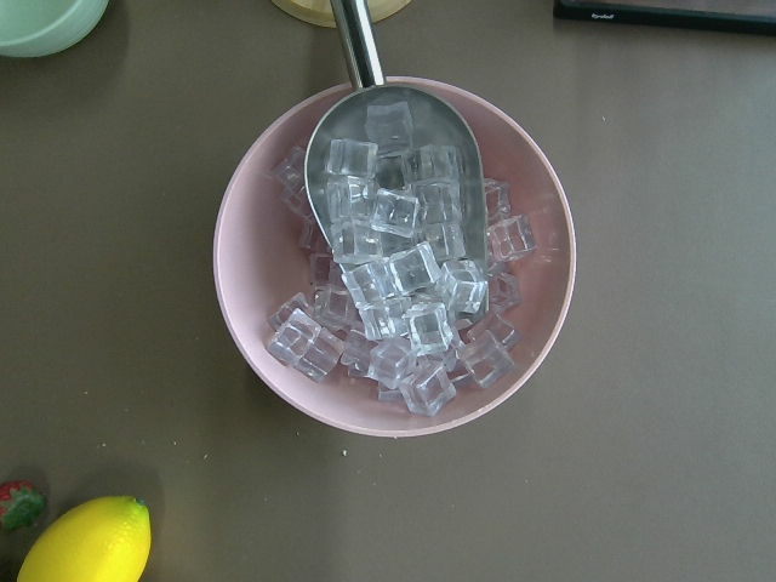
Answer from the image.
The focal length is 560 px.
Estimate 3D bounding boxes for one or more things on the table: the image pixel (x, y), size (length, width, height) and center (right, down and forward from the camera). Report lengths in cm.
- pink bowl: [260, 263], [19.7, 19.4, 9.5], [0.5, -1.6, 35.7] cm

